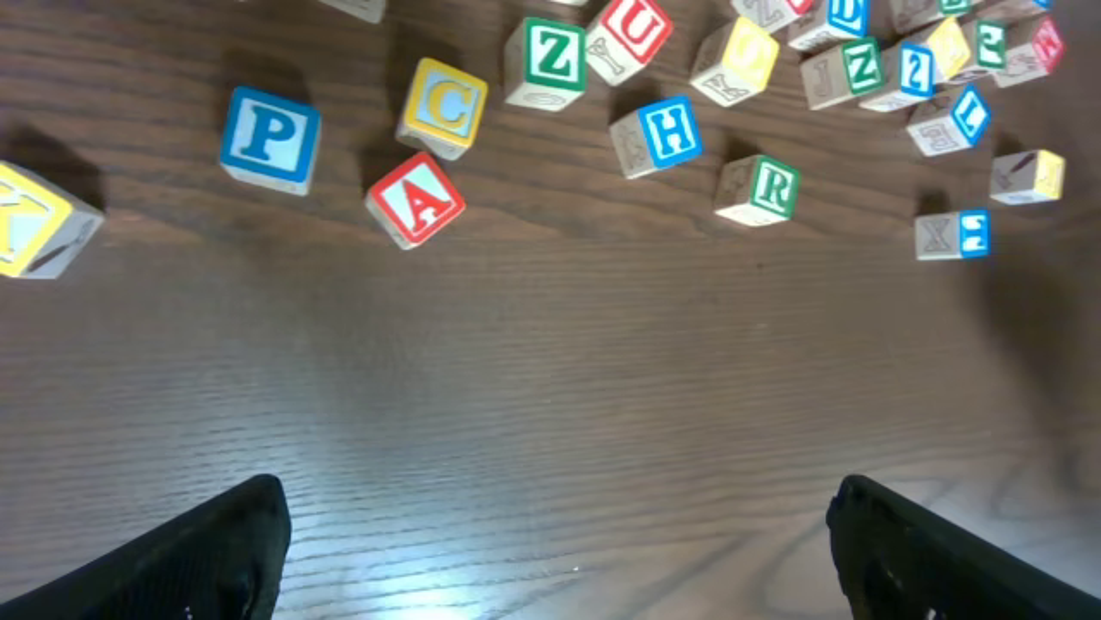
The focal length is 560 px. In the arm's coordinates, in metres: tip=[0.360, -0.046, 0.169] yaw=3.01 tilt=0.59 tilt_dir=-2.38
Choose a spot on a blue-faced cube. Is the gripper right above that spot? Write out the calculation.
Blue-faced cube: pixel (272, 128)
Where the gripper would land: (401, 380)
Error right in the image ≈ -0.054 m
Error up in the image ≈ 0.100 m
Image right, in the arm's axes = (cos(yaw), sin(yaw)) = (cos(3.01), sin(3.01)) = (-0.991, 0.131)
Image up, in the arm's axes = (-sin(yaw), cos(yaw)) = (-0.131, -0.991)
Move = error right · image right + error up · image up = -0.054 · (-0.991, 0.131) + 0.100 · (-0.131, -0.991) = (0.040, -0.106) m
Target = tip + move = (0.360, -0.046) + (0.040, -0.106) = (0.400, -0.152) m
Length of the move = √(0.040² + (-0.106)²) = 0.113 m
Lined up (within 0.02 m)? 0.113 ≥ 0.02, so no
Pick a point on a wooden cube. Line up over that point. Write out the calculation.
Wooden cube: pixel (52, 223)
Where the gripper would land: (401, 380)
Error right in the image ≈ -0.119 m
Error up in the image ≈ 0.060 m
Image right, in the arm's axes = (cos(yaw), sin(yaw)) = (cos(3.01), sin(3.01)) = (-0.991, 0.131)
Image up, in the arm's axes = (-sin(yaw), cos(yaw)) = (-0.131, -0.991)
Move = error right · image right + error up · image up = -0.119 · (-0.991, 0.131) + 0.060 · (-0.131, -0.991) = (0.110, -0.075) m
Target = tip + move = (0.360, -0.046) + (0.110, -0.075) = (0.470, -0.121) m
Length of the move = √(0.110² + (-0.075)²) = 0.133 m
Lined up to begin with (within 0.02 m)? 0.133 ≥ 0.02, so no
